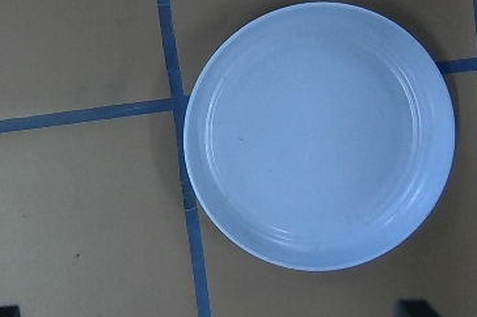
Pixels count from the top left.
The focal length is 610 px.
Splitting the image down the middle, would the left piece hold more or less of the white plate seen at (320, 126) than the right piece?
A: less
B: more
A: less
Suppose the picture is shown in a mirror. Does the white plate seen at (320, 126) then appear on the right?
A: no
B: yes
A: no
